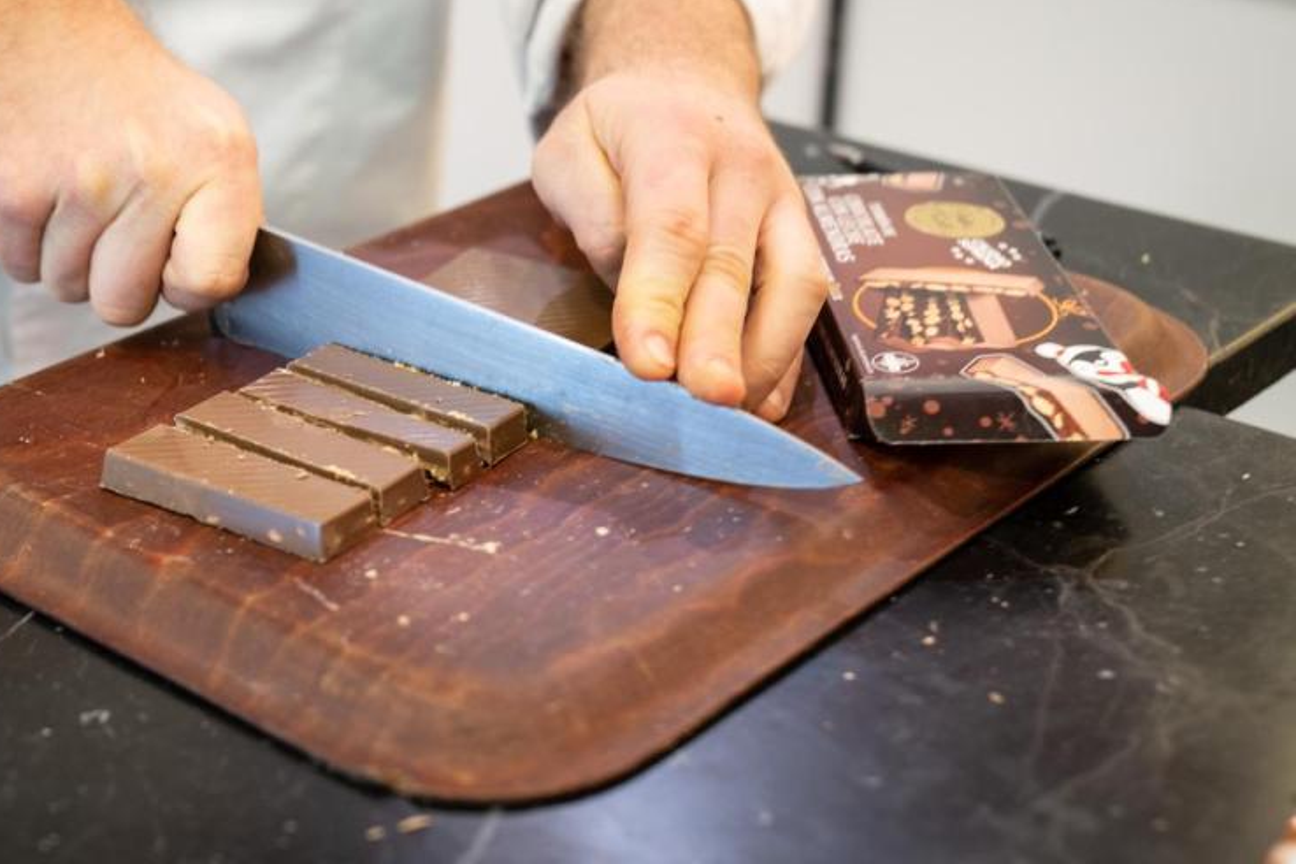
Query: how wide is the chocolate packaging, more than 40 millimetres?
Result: yes
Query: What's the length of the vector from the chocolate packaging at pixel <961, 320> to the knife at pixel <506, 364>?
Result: around 154 millimetres
